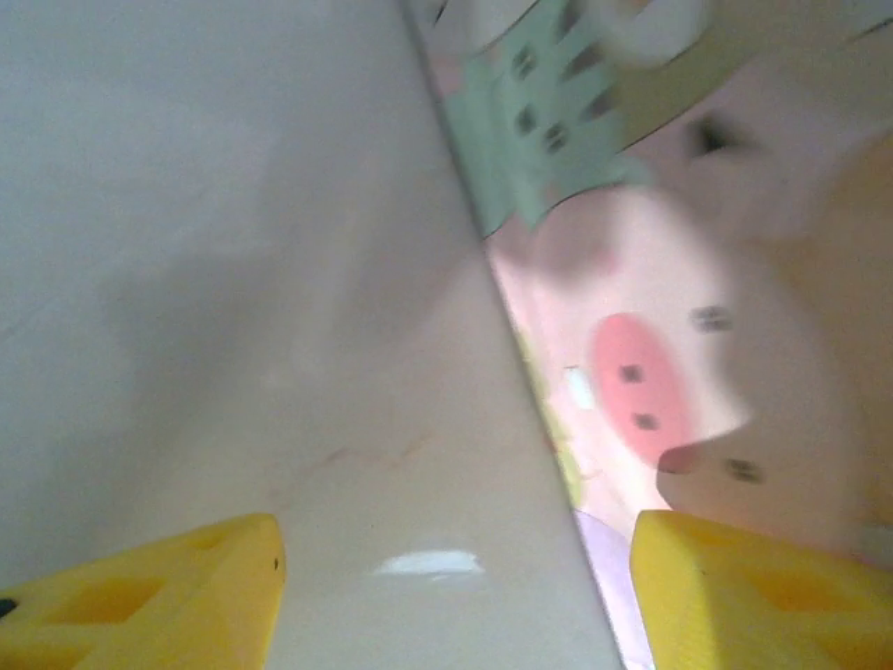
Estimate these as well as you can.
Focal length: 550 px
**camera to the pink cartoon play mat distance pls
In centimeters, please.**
approximately 8 centimetres

